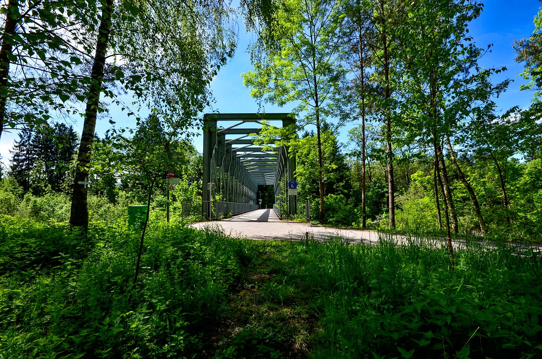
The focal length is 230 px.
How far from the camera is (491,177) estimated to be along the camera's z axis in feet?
35.4

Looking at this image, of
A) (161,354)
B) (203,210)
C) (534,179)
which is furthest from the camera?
(203,210)

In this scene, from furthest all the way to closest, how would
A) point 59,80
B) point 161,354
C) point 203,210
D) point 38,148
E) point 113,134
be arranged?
1. point 38,148
2. point 203,210
3. point 113,134
4. point 59,80
5. point 161,354

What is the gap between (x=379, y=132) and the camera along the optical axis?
12797 mm

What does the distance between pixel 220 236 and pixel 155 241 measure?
1.76 meters

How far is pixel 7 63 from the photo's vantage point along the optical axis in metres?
2.15

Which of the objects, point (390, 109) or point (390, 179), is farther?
point (390, 179)

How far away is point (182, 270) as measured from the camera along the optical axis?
3.54 metres

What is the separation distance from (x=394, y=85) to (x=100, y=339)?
16.5ft

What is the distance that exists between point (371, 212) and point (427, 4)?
18972 millimetres

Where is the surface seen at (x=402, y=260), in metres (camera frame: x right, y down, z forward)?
(1.91, 1.18, 3.32)

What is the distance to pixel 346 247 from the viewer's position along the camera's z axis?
157 inches

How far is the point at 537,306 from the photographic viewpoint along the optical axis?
1789 millimetres

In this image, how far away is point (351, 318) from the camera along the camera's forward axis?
228cm

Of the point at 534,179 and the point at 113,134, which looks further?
the point at 534,179

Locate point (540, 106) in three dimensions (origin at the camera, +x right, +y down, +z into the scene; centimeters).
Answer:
(669, -182, 565)

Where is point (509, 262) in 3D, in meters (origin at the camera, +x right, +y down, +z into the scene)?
(3.21, 1.12, 3.06)

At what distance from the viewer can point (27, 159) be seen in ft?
139

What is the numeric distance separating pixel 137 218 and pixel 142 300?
16.2 ft

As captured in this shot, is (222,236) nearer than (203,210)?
Yes

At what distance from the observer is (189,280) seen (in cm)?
329

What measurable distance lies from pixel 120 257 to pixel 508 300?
4845 millimetres

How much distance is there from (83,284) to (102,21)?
3.86 meters
